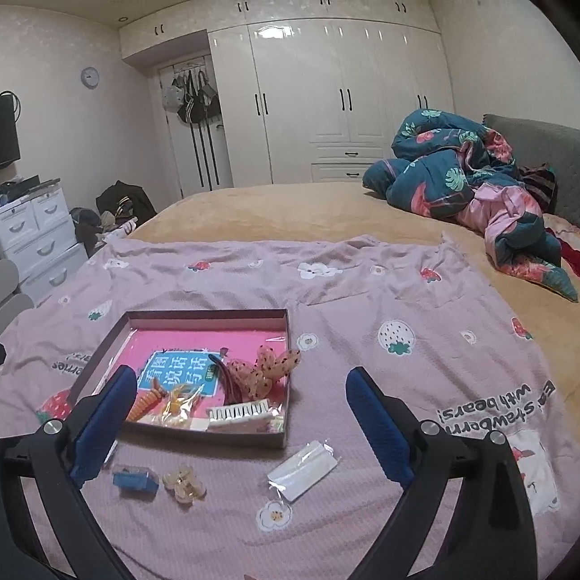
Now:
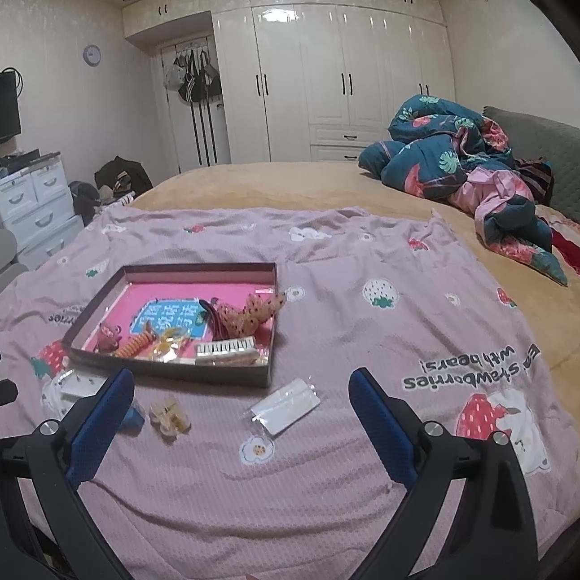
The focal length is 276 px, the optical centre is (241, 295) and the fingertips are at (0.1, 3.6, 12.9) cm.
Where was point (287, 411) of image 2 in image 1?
[304, 476]
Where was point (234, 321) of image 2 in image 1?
[247, 380]
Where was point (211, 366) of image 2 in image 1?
[225, 432]
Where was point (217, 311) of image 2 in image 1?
[228, 368]
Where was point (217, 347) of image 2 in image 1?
[230, 412]
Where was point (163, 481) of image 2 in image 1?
[181, 547]
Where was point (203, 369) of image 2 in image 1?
[217, 435]
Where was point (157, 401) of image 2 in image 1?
[171, 468]
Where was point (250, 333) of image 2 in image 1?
[264, 395]
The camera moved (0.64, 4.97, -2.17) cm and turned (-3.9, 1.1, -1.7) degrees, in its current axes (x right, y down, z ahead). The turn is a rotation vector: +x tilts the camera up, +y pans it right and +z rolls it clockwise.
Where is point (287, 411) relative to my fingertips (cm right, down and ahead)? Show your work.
Same point in image 1: (304, 476)
Lens distortion: too large to triangulate
Depth ≈ 26.8 cm
Right of the camera ≈ 4.9 cm
Down from the camera ≈ 12.1 cm
From the fingertips = (right, down, depth) − fingertips = (4.9, 12.1, 26.8) − (0.1, 3.6, 12.9) = (4.8, 8.5, 13.9) cm
Between the fingers? no
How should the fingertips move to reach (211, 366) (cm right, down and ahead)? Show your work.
Same point in image 1: (225, 432)
Lens distortion: too large to triangulate
Depth ≈ 29.8 cm
Right of the camera = (x − centre x) × depth ÷ focal length = (211 − 241) × 29.8 ÷ 276 = -3.2 cm
Down from the camera = (y − centre y) × depth ÷ focal length = (366 − 295) × 29.8 ÷ 276 = 7.7 cm
From the fingertips = (right, down, depth) − fingertips = (-3.2, 7.7, 29.8) − (0.1, 3.6, 12.9) = (-3.3, 4.1, 16.9) cm
Between the fingers? no
